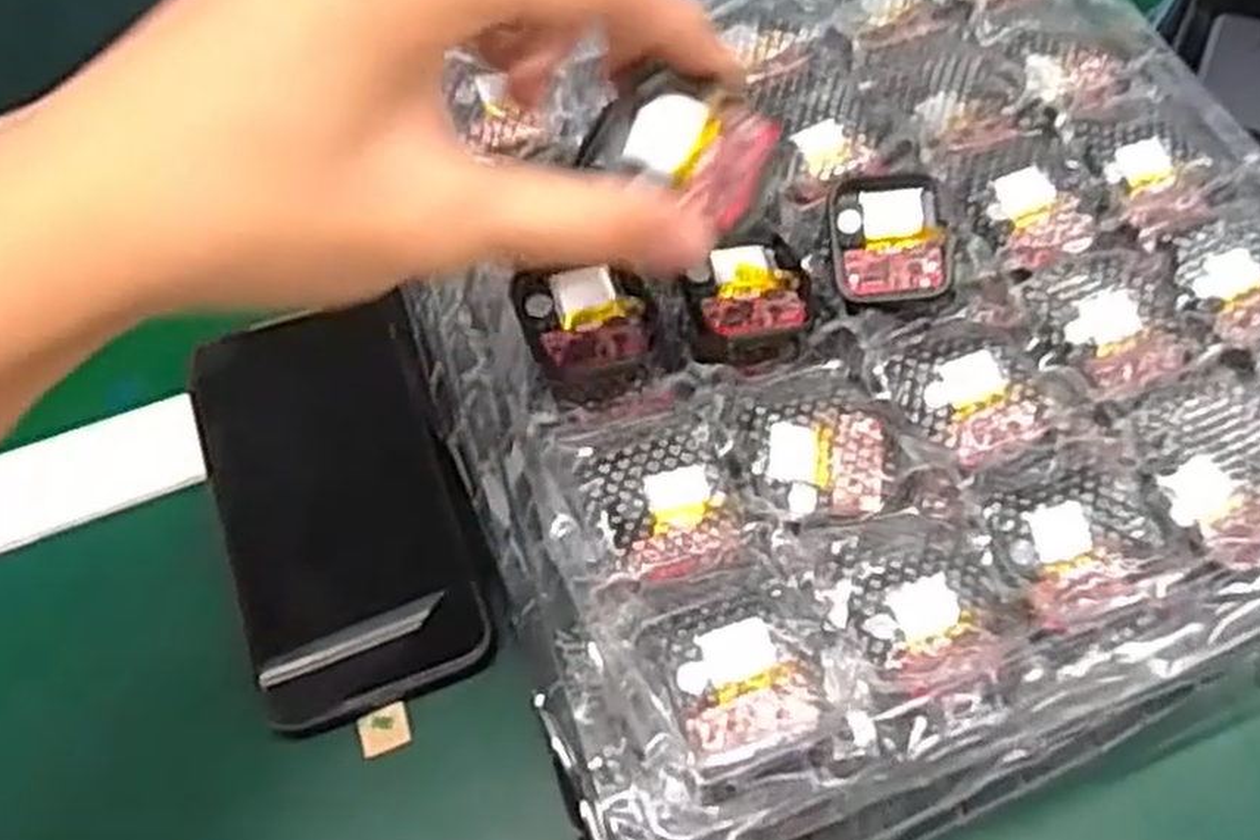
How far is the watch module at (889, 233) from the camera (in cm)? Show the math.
Opposite edges: (891, 175), (891, 305)
Actual span across the view ≈ 4.1 cm
Span in pixels = 305 − 175 = 130 px
Focal length ≈ 1120 px
Depth = focal length × actual span ÷ span in pixels = 1120 × 4.1 ÷ 130 = 35.3 cm
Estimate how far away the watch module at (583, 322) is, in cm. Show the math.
Opposite edges: (521, 329), (654, 329)
Actual span across the view ≈ 3.9 cm
Span in pixels = 654 − 521 = 133 px
Depth = focal length × actual span ÷ span in pixels = 1120 × 3.9 ÷ 133 = 32.8 cm
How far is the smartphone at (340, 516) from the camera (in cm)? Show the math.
Opposite edges: (292, 319), (391, 704)
Actual span across the view ≈ 14.3 cm
Span in pixels = √((391 − 292)² + (704 − 319)²) = 398 px
Depth = focal length × actual span ÷ span in pixels = 1120 × 14.3 ÷ 398 = 40.2 cm
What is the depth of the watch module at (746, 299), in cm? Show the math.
Opposite edges: (681, 293), (811, 293)
Actual span across the view ≈ 3.9 cm
Span in pixels = 811 − 681 = 130 px
Depth = focal length × actual span ÷ span in pixels = 1120 × 3.9 ÷ 130 = 33.6 cm
